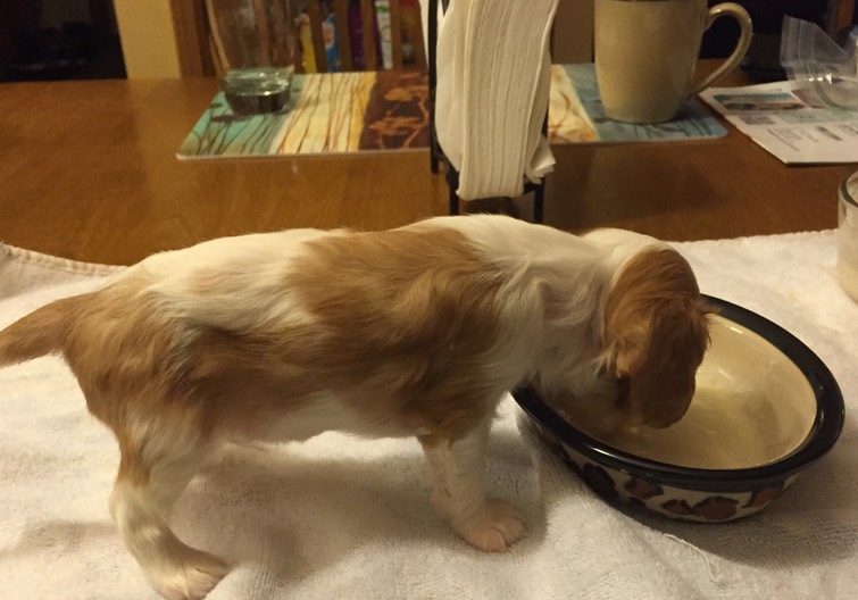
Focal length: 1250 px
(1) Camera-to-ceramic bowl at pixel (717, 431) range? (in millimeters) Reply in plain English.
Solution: That's 636 millimetres.
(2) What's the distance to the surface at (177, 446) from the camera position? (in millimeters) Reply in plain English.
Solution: The depth is 534 millimetres.
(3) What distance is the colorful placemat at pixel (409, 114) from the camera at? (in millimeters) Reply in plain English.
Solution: Around 981 millimetres.
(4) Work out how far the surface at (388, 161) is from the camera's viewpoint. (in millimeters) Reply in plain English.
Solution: The camera is 896 millimetres from the surface at (388, 161).
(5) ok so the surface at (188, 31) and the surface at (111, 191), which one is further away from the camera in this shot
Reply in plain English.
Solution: It's the surface at (188, 31).
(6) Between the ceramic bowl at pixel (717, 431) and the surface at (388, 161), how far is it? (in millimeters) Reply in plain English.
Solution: Best guess: 355 millimetres.
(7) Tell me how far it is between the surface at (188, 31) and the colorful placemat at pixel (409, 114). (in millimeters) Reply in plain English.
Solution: 338 millimetres or so.
